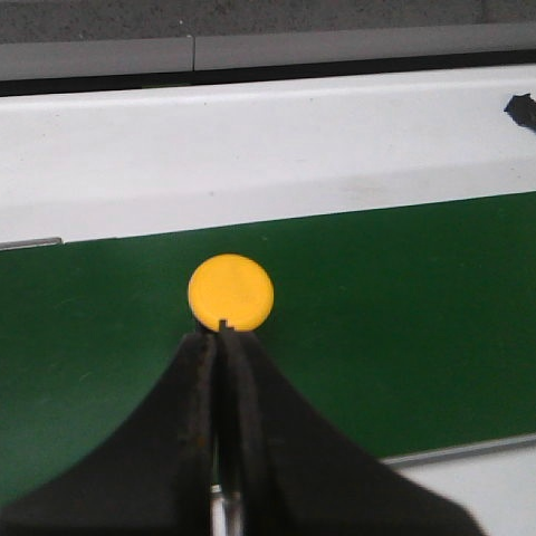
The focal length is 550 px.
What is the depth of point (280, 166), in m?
0.455
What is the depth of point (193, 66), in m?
0.491
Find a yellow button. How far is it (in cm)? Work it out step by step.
Location: (229, 287)
Edges: (188, 293), (272, 290)
Apparent size = √((272 − 188)² + (293 − 290)²) = 84 px
Actual size ≈ 3.8 cm
Depth = focal length × actual size ÷ apparent size = 550 × 3.8 ÷ 84 = 24.9 cm
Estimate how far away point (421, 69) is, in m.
0.518
